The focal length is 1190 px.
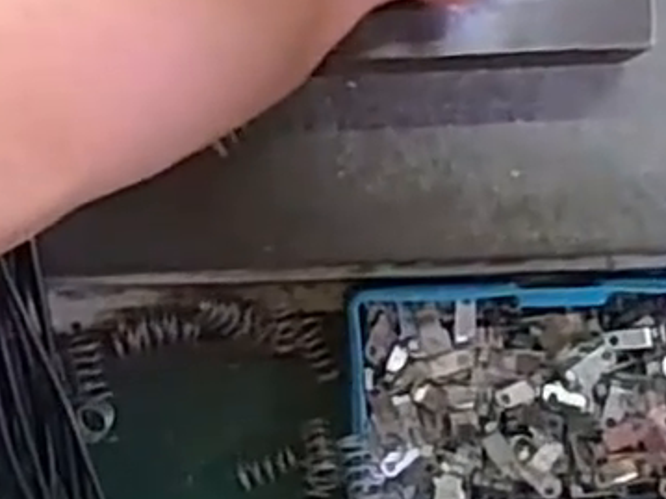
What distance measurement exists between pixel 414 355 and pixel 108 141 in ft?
0.496

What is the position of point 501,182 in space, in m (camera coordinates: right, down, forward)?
(0.045, -0.018, 0.317)

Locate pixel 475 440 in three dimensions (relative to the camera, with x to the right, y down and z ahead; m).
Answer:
(0.041, 0.055, 0.339)

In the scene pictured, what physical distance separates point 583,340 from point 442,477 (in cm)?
5.6

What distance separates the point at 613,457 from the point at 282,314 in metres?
0.103

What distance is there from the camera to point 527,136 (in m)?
0.318

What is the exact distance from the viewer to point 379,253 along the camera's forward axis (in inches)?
12.63

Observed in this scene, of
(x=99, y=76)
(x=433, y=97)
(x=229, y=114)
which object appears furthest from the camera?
(x=433, y=97)

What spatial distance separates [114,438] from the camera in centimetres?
34.1

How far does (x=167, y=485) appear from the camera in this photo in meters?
0.344

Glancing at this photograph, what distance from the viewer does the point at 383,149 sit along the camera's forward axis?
0.316 m

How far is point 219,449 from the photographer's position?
344 mm

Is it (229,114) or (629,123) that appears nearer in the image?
(229,114)

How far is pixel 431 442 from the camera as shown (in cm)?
33.7

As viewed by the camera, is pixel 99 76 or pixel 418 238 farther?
pixel 418 238

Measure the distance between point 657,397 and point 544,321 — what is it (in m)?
0.039

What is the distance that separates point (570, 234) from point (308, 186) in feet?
0.233

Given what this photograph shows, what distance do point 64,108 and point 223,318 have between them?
142 millimetres

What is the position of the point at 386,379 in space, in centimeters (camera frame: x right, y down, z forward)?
(1.5, 3.7, 33.2)

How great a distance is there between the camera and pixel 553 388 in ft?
1.122

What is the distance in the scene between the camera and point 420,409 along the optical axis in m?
0.338

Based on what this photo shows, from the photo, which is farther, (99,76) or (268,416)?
(268,416)

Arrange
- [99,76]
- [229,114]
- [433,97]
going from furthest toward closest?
[433,97]
[229,114]
[99,76]
